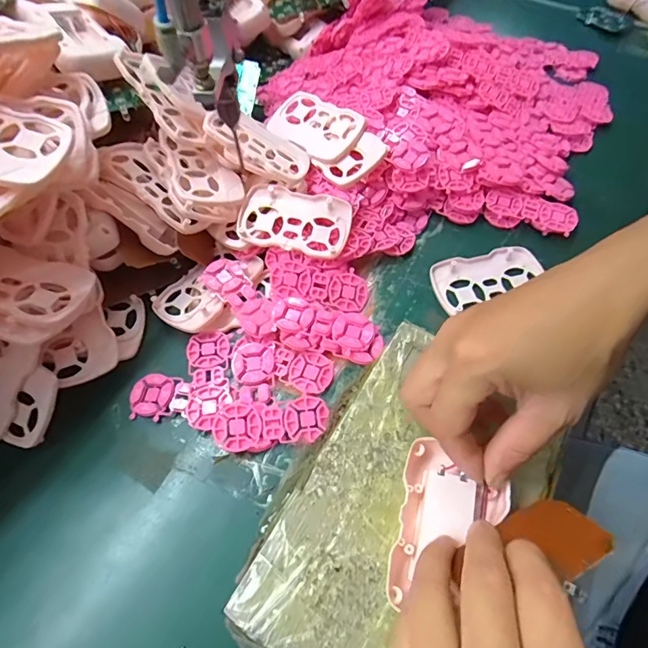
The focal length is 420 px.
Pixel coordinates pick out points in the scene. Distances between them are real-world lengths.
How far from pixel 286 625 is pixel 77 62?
392 mm

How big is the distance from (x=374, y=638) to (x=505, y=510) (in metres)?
0.091

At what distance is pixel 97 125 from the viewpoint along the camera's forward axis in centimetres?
28.5

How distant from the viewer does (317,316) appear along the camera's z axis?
309mm

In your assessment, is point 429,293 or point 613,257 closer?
point 613,257

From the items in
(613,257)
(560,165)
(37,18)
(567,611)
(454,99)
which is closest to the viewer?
(567,611)

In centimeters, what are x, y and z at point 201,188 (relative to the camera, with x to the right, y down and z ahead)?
(-9.6, -10.6, 32.6)

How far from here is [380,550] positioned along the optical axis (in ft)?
0.730

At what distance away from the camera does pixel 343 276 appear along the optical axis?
1.083ft

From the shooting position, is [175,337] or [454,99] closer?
[175,337]

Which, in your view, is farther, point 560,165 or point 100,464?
point 560,165

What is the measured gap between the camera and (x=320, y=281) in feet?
1.070

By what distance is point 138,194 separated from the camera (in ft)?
1.015

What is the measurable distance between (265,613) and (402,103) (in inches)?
16.47

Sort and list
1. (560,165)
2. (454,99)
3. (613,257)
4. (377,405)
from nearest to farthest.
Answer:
(613,257) → (377,405) → (560,165) → (454,99)

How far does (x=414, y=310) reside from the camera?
32.5cm

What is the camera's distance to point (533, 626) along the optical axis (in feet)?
0.461

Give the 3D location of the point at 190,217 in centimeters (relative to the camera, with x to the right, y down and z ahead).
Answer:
(-10.1, -8.0, 31.6)

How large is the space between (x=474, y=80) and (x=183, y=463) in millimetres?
446

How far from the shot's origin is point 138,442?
0.282 m

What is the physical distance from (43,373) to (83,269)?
0.074 meters

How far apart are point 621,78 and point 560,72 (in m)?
0.071

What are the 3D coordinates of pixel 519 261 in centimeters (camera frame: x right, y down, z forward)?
(16.1, -5.2, 34.3)
